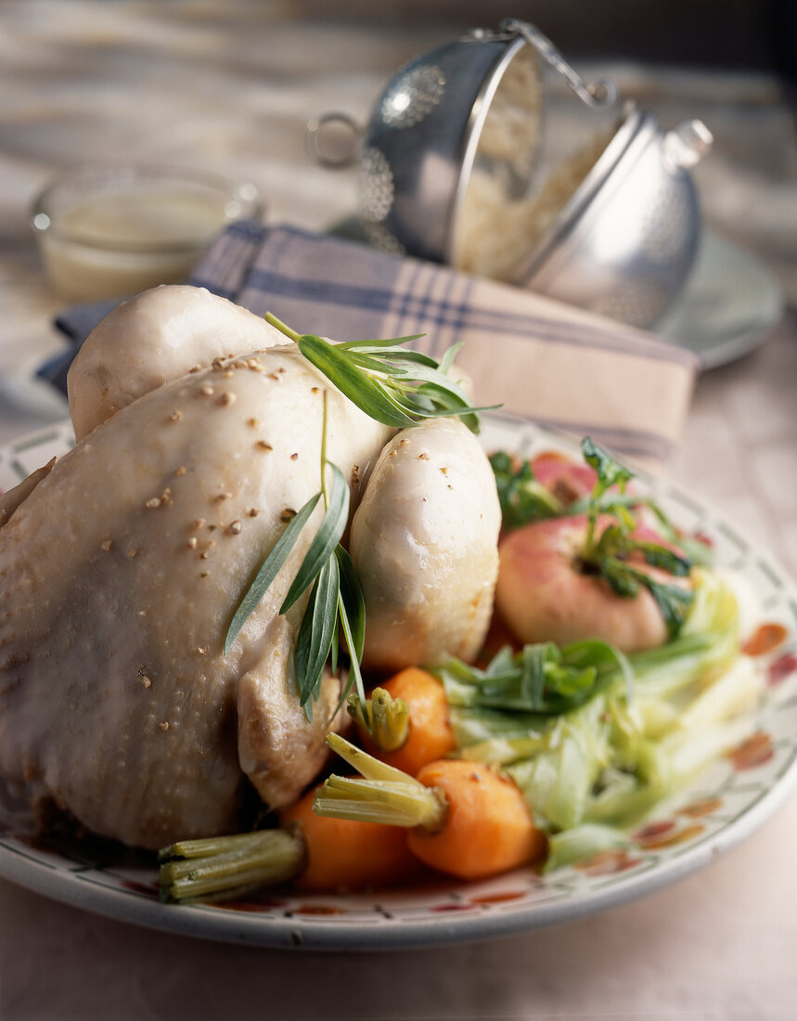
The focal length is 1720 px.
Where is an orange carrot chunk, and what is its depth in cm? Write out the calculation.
Position in the image: (438, 812)
Edge pixels: (327, 777), (546, 846)
Apparent span = sqrt((546 - 327)**2 + (846 - 777)**2) = 230 px
Real span ~ 6.7 cm
Depth = focal length * real span / apparent span = 1720 * 6.7 / 230 = 50.1 cm
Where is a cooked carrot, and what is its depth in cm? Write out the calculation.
Position in the image: (287, 858)
Edge pixels: (160, 870), (407, 847)
Apparent span = sqrt((407 - 160)**2 + (870 - 847)**2) = 248 px
Real span ~ 7.2 cm
Depth = focal length * real span / apparent span = 1720 * 7.2 / 248 = 49.9 cm
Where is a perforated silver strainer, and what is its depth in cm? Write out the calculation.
Position in the image: (510, 218)
Edge pixels: (329, 114), (694, 249)
Apparent span = sqrt((694 - 329)**2 + (249 - 114)**2) = 389 px
Real span ~ 18.4 cm
Depth = focal length * real span / apparent span = 1720 * 18.4 / 389 = 81.4 cm
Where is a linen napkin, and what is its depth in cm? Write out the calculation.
Position in the image: (476, 315)
Edge pixels: (62, 315), (685, 401)
Apparent span = sqrt((685 - 62)**2 + (401 - 315)**2) = 629 px
Real span ~ 28.8 cm
Depth = focal length * real span / apparent span = 1720 * 28.8 / 629 = 78.8 cm
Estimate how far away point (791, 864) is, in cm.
55.6
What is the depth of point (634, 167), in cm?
80.0
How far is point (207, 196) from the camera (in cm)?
91.8
